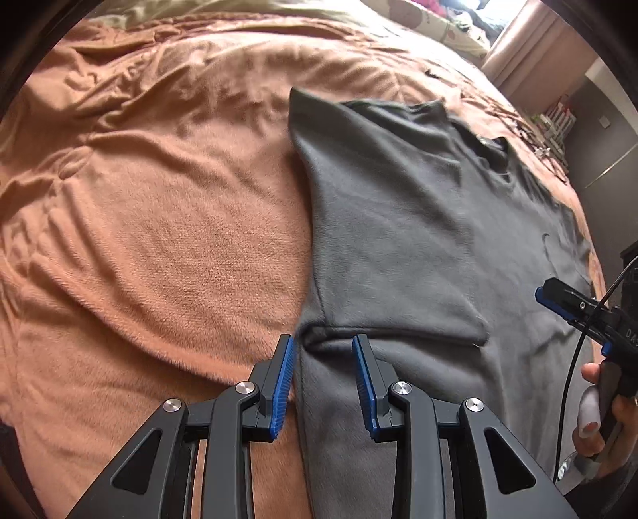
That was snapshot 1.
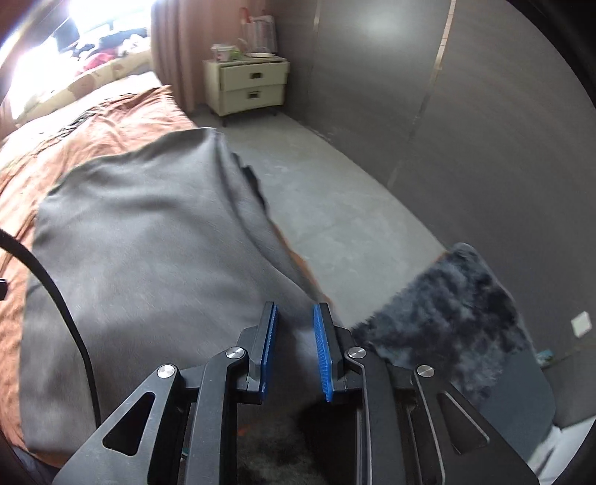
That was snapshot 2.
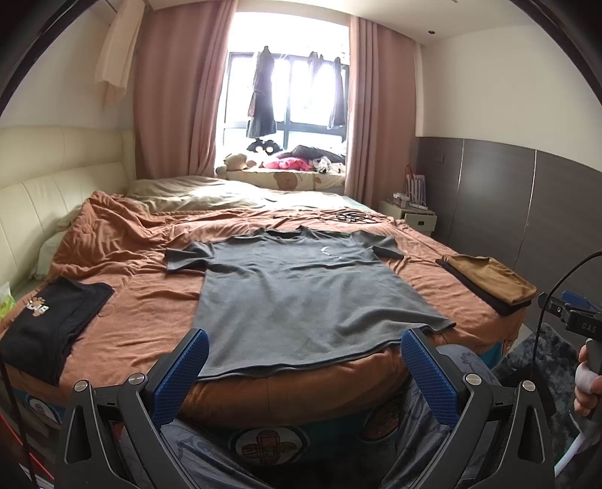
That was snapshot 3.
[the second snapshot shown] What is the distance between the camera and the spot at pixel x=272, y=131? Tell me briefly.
Roughly 1339 mm from the viewpoint.
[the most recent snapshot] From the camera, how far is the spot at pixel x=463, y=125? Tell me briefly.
Maybe 1334 mm.
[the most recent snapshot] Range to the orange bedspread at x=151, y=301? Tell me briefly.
I'd estimate 461 mm.
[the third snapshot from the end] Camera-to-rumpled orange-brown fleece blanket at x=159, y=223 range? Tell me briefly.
Roughly 144 mm from the viewpoint.
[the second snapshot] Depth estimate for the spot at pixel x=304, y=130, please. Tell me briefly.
It's 1406 mm away.
